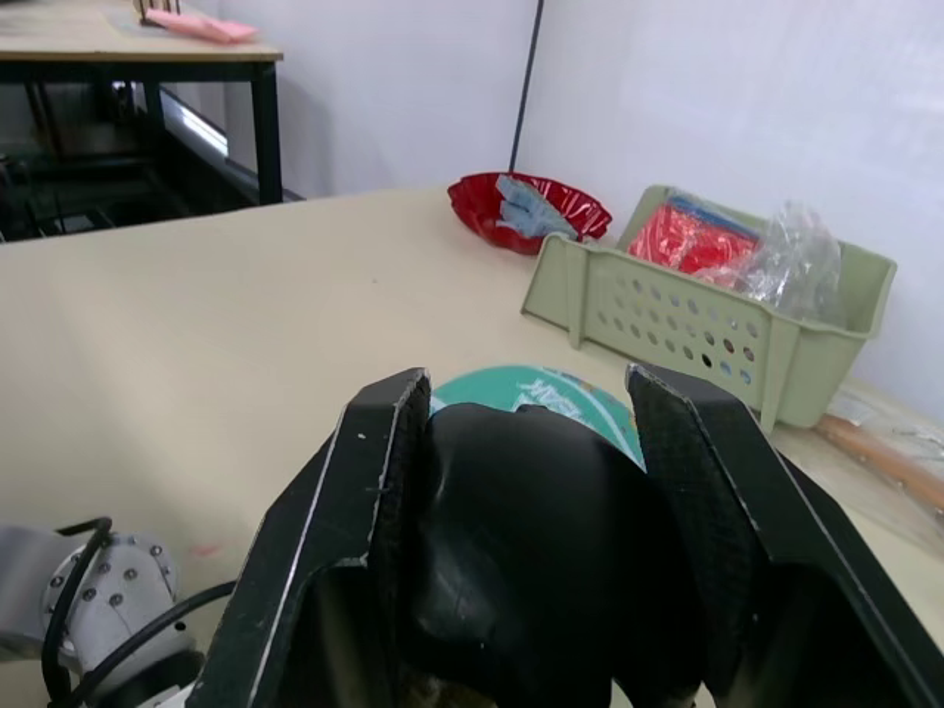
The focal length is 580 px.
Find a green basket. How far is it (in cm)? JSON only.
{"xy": [646, 310], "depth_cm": 53.6}
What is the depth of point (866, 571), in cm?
5.7
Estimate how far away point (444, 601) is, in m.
0.064
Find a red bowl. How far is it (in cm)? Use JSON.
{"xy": [477, 198], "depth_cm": 82.6}
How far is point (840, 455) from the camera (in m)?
0.498
